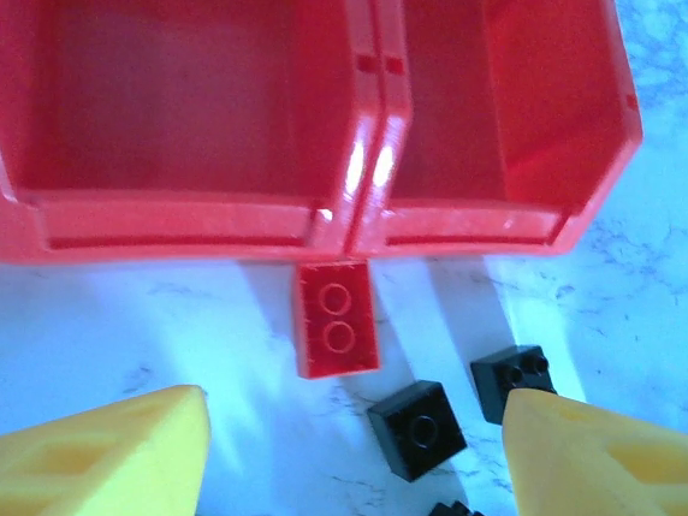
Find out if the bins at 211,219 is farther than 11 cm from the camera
Yes.
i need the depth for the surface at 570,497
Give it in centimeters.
Roughly 6.6 cm.
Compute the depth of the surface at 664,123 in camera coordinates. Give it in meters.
The surface at 664,123 sits about 0.322 m away.
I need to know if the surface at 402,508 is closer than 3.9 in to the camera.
No.
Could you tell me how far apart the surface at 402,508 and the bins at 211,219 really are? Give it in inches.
Roughly 6.1 in.
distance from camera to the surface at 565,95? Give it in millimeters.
223 mm, roughly.
